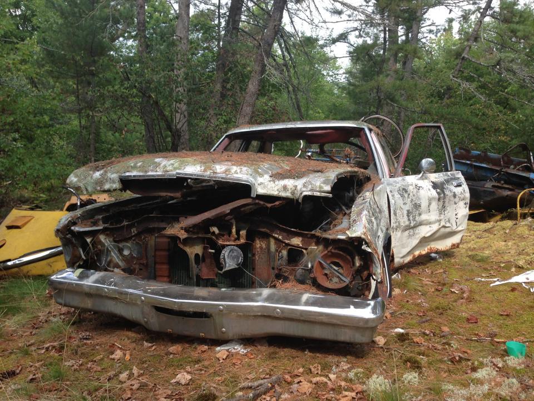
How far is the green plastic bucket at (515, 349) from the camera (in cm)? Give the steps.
Edge pixels: (506, 349), (526, 349)
Actual size ≈ 12.9 cm
Size in the image = 526 - 506 = 20 px
Focal length ≈ 430 px
Distance from the camera = focal length × actual size / size in the image = 430 × 12.9 / 20 = 277.4 cm
